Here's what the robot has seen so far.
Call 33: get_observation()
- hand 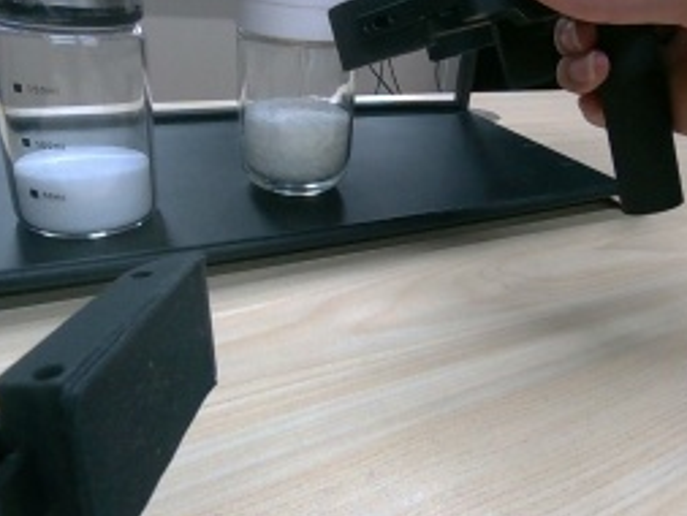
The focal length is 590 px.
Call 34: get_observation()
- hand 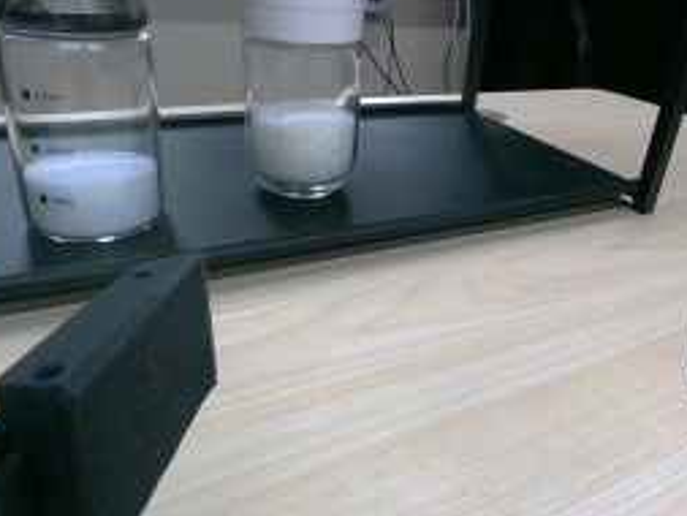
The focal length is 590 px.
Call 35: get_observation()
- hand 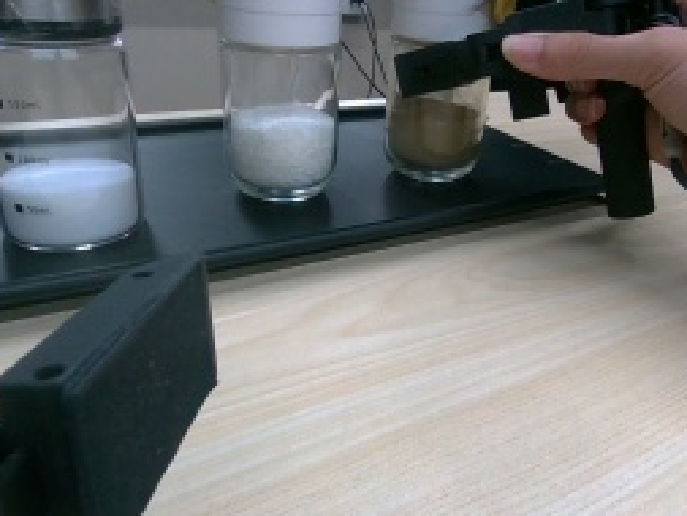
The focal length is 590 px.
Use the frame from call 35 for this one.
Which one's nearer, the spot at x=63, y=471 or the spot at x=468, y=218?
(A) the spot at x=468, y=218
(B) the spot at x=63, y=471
(B)

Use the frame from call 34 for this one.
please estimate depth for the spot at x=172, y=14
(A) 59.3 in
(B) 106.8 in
(A)

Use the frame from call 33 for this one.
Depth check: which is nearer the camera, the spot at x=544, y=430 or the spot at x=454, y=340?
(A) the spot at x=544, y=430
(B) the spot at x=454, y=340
(A)

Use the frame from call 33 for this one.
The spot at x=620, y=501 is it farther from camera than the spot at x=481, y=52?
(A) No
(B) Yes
(A)

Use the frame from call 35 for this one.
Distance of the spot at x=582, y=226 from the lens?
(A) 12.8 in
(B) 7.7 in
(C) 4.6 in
(A)

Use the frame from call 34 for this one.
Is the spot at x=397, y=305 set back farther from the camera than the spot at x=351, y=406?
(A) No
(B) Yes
(B)

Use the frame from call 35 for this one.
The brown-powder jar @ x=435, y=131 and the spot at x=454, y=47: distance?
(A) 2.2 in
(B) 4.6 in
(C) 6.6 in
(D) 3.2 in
(A)

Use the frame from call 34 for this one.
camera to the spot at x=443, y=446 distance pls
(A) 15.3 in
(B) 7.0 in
(B)

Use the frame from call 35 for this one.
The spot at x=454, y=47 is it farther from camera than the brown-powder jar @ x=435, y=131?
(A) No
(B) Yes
(A)

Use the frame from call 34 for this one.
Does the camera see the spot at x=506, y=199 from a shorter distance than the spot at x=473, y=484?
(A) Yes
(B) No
(B)

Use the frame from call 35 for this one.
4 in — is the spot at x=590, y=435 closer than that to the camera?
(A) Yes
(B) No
(B)

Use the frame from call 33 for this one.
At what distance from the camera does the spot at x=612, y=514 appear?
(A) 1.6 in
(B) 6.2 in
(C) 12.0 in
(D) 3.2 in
(B)

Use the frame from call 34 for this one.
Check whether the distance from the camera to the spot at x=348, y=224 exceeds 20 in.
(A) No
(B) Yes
(A)

